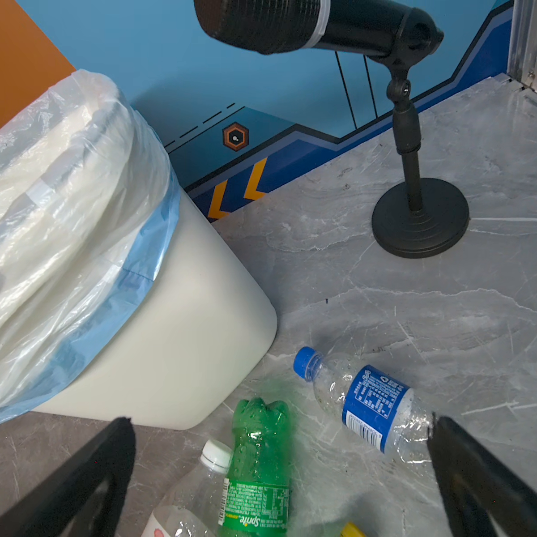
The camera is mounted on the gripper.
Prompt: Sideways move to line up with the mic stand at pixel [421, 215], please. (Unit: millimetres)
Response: 177 millimetres right to line up with the mic stand at pixel [421, 215].

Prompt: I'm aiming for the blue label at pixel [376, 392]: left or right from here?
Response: Right, as far as I can tell.

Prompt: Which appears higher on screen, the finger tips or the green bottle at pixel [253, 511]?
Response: The finger tips are higher in the shot.

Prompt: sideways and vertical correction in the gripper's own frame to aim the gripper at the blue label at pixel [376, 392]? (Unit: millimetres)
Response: In gripper coordinates, pointing the fingers straight at the blue label at pixel [376, 392] calls for a shift of 84 millimetres right and 124 millimetres down.

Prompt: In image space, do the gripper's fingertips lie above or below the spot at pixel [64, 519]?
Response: The gripper's fingertips appear above the spot at pixel [64, 519] in the image.

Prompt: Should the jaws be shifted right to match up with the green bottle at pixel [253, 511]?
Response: No.

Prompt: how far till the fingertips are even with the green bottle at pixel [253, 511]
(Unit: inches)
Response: Something like 3.0 inches.

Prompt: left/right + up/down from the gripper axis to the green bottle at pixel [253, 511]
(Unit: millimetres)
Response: To center the green bottle at pixel [253, 511] on the tool axis, the gripper moves 21 millimetres left and 203 millimetres down.

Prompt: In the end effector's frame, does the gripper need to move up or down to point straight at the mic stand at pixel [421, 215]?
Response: To aim directly at the mic stand at pixel [421, 215], the end effector must shift, in its own frame, down.

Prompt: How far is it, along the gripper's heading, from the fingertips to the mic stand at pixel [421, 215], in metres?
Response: 0.292 metres along the approach axis.

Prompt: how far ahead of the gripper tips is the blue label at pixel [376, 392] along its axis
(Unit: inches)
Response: Looks like 4.8 inches.

